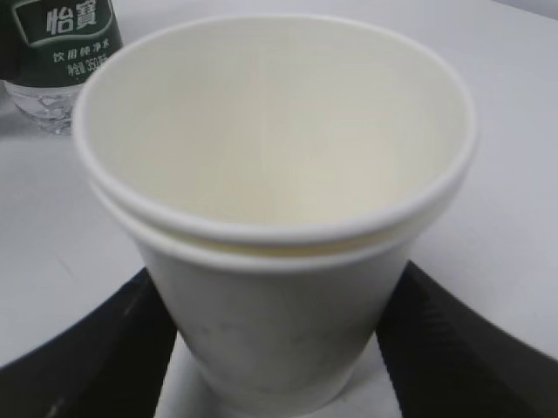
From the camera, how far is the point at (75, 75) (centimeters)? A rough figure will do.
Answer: 20 cm
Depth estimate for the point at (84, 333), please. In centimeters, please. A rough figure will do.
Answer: 8 cm
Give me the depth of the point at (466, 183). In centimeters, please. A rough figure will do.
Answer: 19 cm
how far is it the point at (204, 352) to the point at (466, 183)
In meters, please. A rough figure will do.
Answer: 0.14 m
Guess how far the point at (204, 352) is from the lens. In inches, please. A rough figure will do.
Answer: 4 in
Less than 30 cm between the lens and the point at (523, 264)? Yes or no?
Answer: yes
